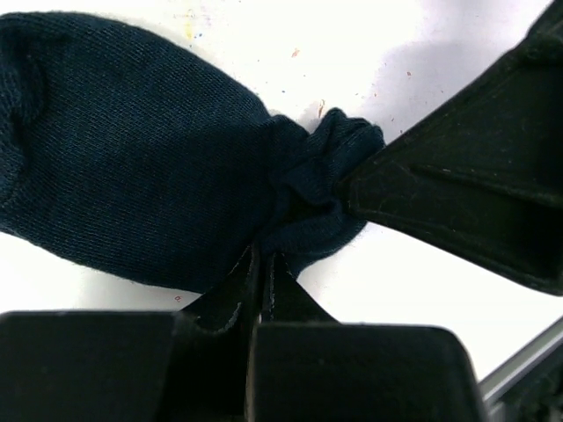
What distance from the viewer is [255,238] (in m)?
0.14

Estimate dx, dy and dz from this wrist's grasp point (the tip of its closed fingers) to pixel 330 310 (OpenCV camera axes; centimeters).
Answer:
(3.3, 3.4, 3.5)

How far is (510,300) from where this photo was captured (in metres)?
0.28

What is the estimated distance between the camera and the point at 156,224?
0.12 m

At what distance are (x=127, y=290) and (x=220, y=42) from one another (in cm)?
10.4

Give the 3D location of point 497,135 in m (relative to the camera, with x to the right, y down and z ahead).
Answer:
(0.064, -0.023, 0.100)

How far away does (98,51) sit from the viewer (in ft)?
0.34

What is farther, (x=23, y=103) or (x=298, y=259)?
(x=298, y=259)

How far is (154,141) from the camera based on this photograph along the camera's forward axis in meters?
0.12

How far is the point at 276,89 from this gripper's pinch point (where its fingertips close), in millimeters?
72

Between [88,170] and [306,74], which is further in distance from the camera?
[306,74]

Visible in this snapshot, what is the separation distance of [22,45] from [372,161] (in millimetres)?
114

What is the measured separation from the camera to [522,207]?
0.10m

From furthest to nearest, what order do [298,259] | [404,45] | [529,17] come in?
1. [529,17]
2. [404,45]
3. [298,259]

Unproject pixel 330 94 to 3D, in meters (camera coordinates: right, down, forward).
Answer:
(0.024, -0.057, 0.165)

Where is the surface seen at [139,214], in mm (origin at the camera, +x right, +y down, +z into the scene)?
(-49, 0, 119)

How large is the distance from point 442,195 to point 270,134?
0.226 ft

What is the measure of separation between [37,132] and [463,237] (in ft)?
0.44

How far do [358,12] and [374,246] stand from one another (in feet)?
0.40

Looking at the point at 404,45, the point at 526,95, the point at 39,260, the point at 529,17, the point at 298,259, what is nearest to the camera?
the point at 526,95

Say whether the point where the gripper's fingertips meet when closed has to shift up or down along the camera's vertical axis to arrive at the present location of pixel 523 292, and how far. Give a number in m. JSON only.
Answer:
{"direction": "down", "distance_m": 0.049}

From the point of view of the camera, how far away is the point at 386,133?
186 mm

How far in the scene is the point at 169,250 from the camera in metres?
0.13

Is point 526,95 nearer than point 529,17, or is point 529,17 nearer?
point 526,95

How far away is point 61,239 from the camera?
10.8 centimetres

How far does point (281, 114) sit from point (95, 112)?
70 millimetres

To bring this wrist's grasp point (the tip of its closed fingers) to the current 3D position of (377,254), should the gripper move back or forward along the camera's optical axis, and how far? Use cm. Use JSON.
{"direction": "forward", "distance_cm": 4.6}
